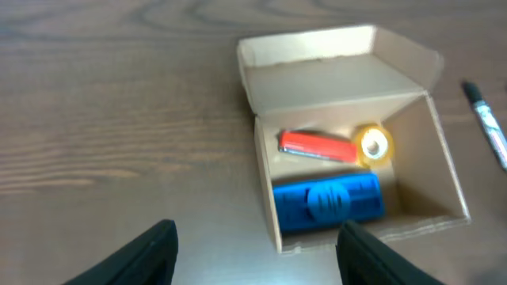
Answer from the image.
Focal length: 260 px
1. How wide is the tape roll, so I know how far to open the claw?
49 millimeters
